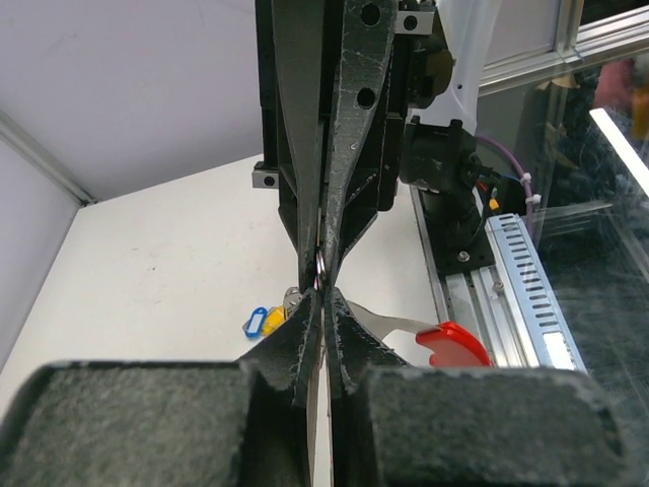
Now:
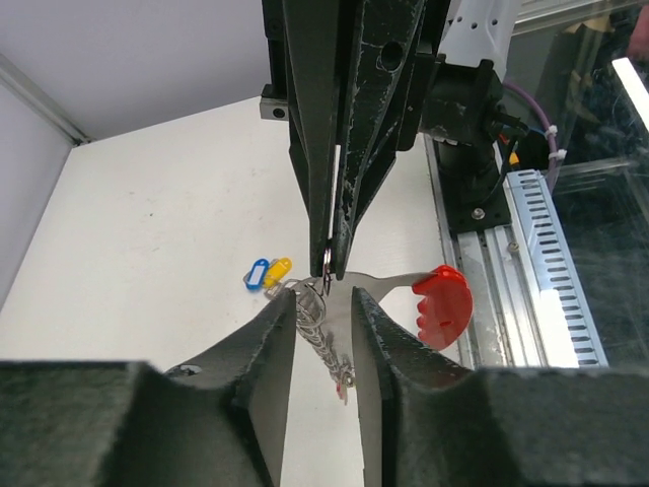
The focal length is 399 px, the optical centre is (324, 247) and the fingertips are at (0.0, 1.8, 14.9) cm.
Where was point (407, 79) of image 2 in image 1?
[381, 134]
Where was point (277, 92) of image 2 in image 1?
[268, 164]
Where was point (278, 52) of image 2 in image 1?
[270, 122]
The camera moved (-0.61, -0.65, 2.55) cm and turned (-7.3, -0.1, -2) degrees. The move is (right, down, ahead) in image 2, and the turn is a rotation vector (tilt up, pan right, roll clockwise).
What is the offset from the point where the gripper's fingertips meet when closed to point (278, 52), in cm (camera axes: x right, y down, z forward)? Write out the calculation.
In image 1: (270, 122)
Lens distortion: small, but the point shifts too little to triangulate reliably
Estimated depth ≈ 17.3 cm
Right of the camera = (x - centre x) * depth / focal length = (278 - 324) * 17.3 / 399 = -2.0 cm
Down from the camera = (y - centre y) * depth / focal length = (52 - 247) * 17.3 / 399 = -8.5 cm
Offset = (right, down, depth) - fingertips = (-2.0, -8.5, 17.3) - (0.0, 1.8, 14.9) = (-2.0, -10.3, 2.4) cm
Between the fingers? no
